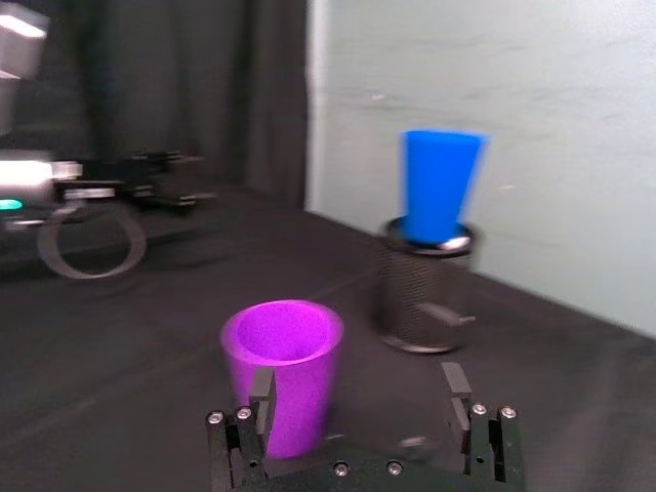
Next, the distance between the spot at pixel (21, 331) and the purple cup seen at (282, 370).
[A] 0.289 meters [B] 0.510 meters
[A]
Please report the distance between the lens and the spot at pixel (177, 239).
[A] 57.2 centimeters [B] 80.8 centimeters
[A]
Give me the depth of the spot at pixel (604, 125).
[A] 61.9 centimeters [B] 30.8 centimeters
[A]
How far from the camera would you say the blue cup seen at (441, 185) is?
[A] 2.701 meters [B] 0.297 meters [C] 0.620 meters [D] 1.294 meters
[B]
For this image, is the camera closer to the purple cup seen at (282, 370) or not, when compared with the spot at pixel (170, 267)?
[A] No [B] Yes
[B]
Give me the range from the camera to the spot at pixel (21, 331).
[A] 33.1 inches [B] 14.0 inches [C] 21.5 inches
[B]
